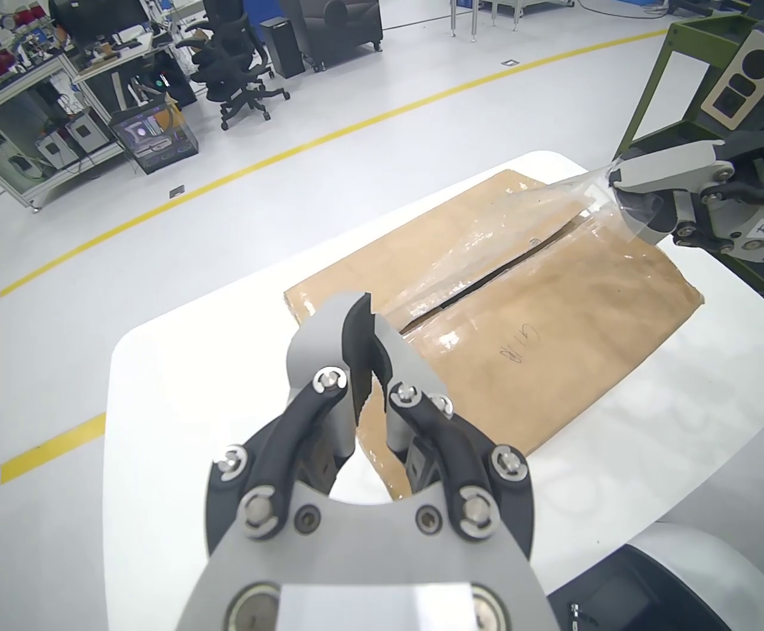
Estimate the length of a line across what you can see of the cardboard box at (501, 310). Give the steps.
Physical span ≈ 24.4 cm
Edges: (419, 217), (586, 407)
Apparent span = √((586 - 419)² + (407 - 217)²) = 253 px
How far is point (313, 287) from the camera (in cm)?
30.0
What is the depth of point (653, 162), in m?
0.150
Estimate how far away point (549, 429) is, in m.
0.193
